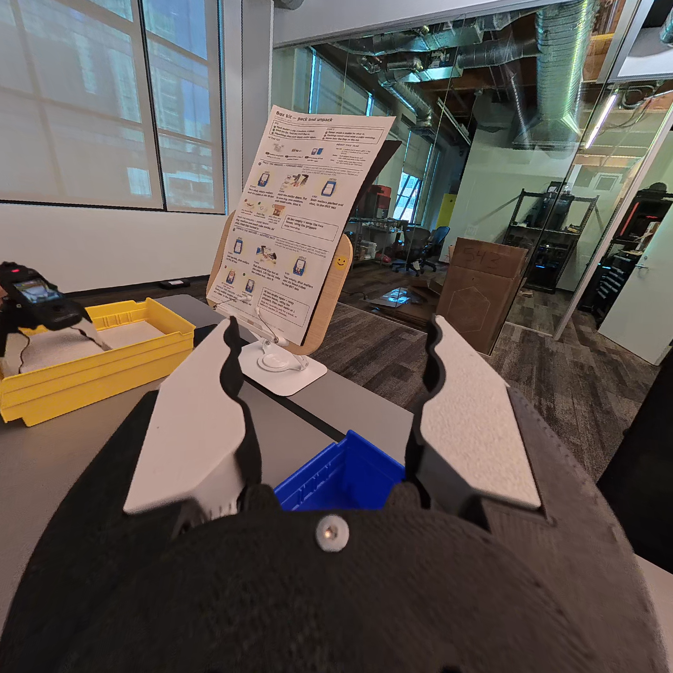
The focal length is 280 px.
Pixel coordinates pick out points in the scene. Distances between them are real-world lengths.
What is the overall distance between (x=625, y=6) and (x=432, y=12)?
1.178 metres

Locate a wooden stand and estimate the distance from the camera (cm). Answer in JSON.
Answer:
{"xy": [325, 310], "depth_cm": 49.6}

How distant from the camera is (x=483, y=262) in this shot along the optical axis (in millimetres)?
2409

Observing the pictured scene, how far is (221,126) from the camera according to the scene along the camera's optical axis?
3101mm

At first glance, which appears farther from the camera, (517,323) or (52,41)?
(517,323)

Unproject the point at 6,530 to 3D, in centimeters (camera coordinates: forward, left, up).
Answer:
(32.2, 37.6, -22.1)

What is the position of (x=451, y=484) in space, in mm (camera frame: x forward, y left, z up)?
(64, -26, -33)

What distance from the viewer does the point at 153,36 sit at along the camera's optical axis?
2407mm

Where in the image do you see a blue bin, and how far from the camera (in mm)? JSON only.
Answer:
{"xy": [338, 473], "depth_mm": 401}

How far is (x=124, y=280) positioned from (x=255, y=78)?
97.21 inches

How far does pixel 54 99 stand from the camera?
2.092 metres

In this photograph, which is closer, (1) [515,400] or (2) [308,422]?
(1) [515,400]

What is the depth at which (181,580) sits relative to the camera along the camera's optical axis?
0.147ft

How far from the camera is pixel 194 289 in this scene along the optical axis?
3117 mm

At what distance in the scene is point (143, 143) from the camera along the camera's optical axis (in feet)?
8.562

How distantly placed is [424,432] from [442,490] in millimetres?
13

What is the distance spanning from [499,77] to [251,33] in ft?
11.545

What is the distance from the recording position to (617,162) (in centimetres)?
321.6

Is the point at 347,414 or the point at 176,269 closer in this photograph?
the point at 347,414
